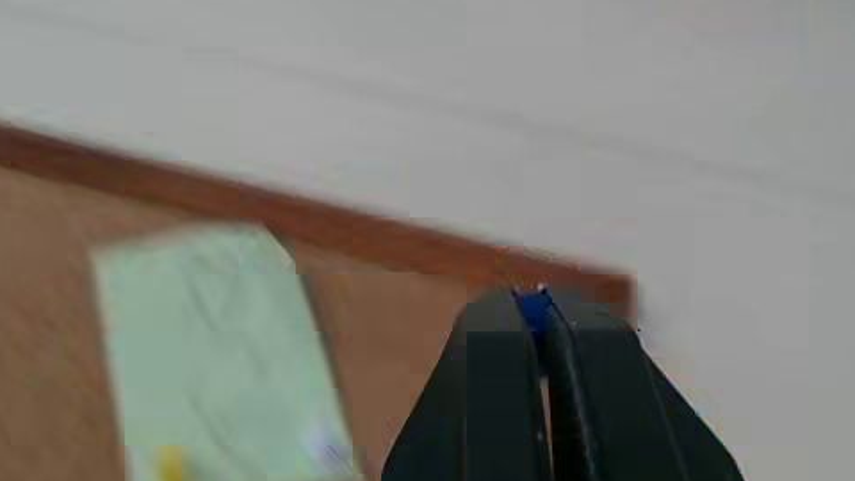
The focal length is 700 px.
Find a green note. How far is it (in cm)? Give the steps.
Position in the image: (230, 415)
Edges: (117, 400), (322, 349)
Size in pixels = sqrt((322 - 117)**2 + (400 - 349)**2) = 211 px
Real size ~ 5.5 cm
Depth = focal length * real size / size in pixels = 700 * 5.5 / 211 = 18.2 cm
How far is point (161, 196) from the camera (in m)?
0.236
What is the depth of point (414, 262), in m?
0.223
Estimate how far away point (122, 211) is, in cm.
23.1
